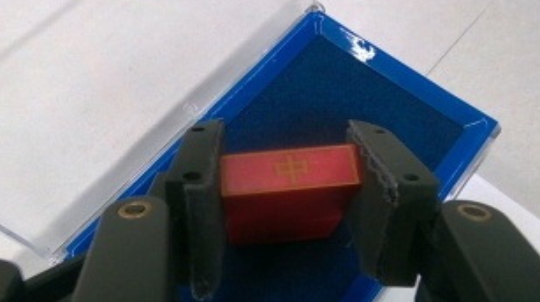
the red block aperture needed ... 3.4 centimetres
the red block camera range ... 9.5 centimetres
